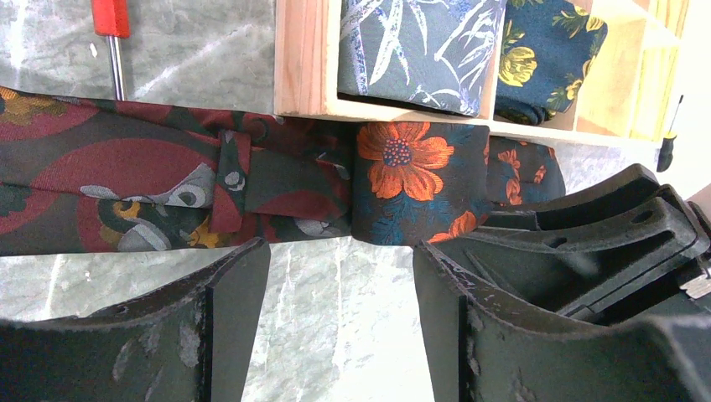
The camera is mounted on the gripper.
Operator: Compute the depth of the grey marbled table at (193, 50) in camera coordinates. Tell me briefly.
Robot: Roughly 15.8cm from the viewpoint.
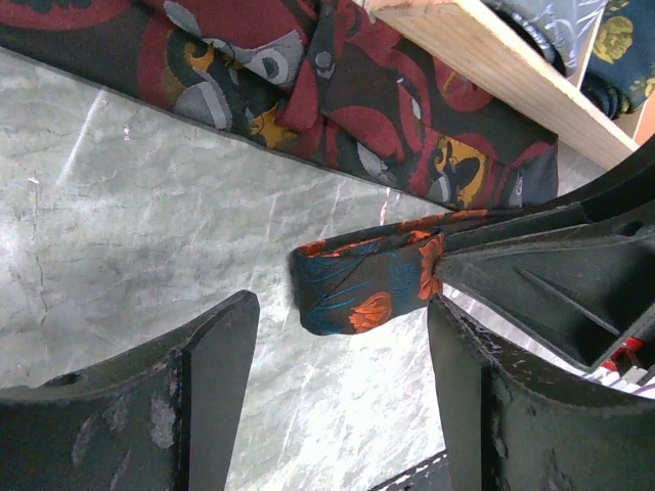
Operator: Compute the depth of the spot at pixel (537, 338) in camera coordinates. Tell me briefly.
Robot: Roughly 19.1cm from the viewpoint.
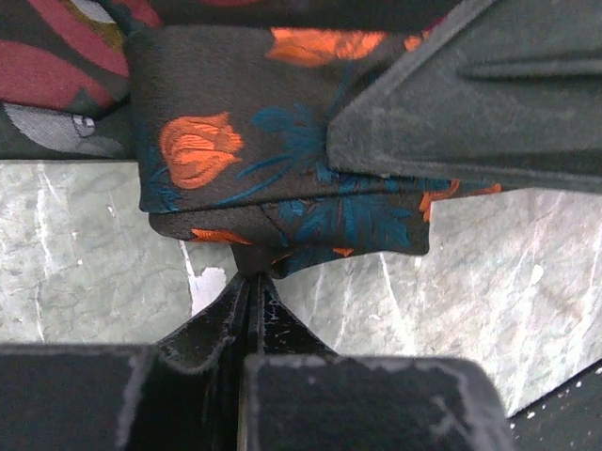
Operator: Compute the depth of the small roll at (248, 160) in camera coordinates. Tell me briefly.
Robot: Roughly 10.2cm from the viewpoint.
